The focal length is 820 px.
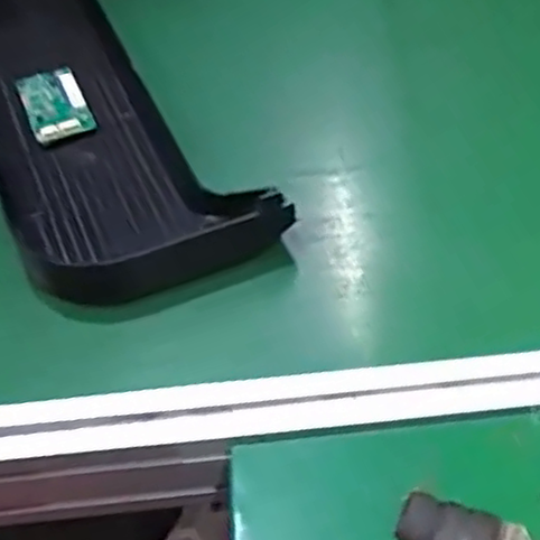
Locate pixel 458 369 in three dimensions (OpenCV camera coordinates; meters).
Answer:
(0.121, 0.063, 0.519)

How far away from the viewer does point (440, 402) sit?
1.713 ft

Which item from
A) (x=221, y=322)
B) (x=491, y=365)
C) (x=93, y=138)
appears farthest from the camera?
(x=93, y=138)

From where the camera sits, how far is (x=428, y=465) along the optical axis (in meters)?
0.462

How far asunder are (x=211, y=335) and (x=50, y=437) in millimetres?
125

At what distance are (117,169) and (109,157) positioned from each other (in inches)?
0.47

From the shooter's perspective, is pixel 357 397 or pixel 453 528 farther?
pixel 357 397

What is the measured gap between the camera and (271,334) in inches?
22.68

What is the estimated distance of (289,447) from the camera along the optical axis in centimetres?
48.2

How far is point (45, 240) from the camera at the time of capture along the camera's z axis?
25.25 inches

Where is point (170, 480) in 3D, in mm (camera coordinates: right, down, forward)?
(-63, 134, 526)

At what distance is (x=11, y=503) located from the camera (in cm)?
53.4

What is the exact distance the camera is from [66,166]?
70.4 centimetres

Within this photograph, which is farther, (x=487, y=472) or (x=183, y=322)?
(x=183, y=322)

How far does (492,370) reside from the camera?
1.699ft

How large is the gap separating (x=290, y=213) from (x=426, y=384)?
15.6 cm

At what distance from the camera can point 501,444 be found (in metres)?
0.469

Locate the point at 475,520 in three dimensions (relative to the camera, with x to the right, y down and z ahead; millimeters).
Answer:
(110, 134, 430)

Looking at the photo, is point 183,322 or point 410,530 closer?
point 410,530

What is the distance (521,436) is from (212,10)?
2.293ft

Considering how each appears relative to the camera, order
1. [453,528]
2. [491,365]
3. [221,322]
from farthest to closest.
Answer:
[221,322] → [491,365] → [453,528]

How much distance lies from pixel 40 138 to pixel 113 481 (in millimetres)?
319

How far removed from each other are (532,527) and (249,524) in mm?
156
